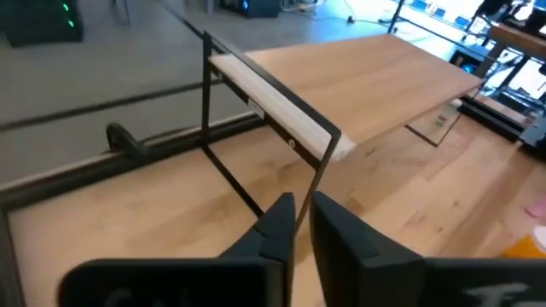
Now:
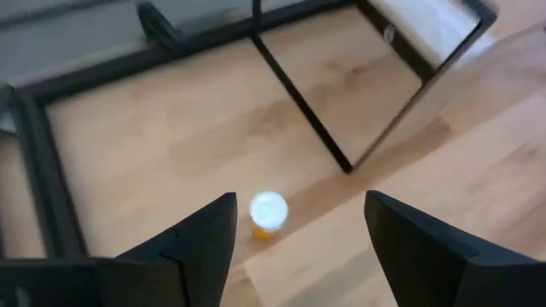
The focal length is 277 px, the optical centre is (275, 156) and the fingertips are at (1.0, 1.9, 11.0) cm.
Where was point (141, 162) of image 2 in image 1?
[101, 254]
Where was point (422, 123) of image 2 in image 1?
[340, 203]
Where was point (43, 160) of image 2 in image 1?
[1, 261]
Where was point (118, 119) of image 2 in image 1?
[81, 218]
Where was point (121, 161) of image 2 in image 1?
[81, 255]
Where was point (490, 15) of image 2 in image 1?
[338, 132]
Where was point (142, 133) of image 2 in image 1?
[103, 228]
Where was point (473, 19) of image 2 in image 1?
[329, 134]
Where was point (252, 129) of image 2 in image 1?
[203, 218]
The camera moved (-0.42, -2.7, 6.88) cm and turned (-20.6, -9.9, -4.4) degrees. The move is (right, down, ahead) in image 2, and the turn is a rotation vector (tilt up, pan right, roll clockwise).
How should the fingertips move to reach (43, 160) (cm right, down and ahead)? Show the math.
Match in image 1: (1, 261)
Lens distortion: small
Without the rotation = (1, 261) rotated by (20.6, 9.9, 4.4) degrees = (90, 135)
Shift in x = 90 − 43 = 47 px
Pixels from centre = 90 − 275 = -185 px
Depth = (focal length × move right − pixels from centre × move ahead) ÷ shift = (277 × (-0.42) − (-185) × 6.88) ÷ 47 = (-116.34 − (-1272.8)) ÷ 47 = 1156.46 ÷ 47 = 24.6 cm
Right of the camera ≈ -20.9 cm
Down from the camera ≈ 0.4 cm
From the fingertips = (right, down, depth) − fingertips = (-20.9, 0.4, 24.6) − (1.0, 1.9, 11.0) = (-21.9, -1.5, 13.6) cm
Would the fingertips close on that exact spot? no
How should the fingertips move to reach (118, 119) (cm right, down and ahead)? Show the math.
Match in image 1: (81, 218)
Lens distortion: small
Without the rotation = (81, 218) rotated by (20.6, 9.9, 4.4) degrees = (146, 104)
Shift in x = 146 − 118 = 28 px
Pixels from centre = 146 − 275 = -129 px
Depth = (focal length × move right − pixels from centre × move ahead) ÷ shift = (277 × (-0.42) − (-129) × 6.88) ÷ 28 = (-116.34 − (-887.52)) ÷ 28 = 771.18 ÷ 28 = 27.5 cm
Right of the camera ≈ -15.8 cm
Down from the camera ≈ -3.7 cm
From the fingertips = (right, down, depth) − fingertips = (-15.8, -3.7, 27.5) − (1.0, 1.9, 11.0) = (-16.8, -5.6, 16.5) cm
Would the fingertips close on that exact spot? no
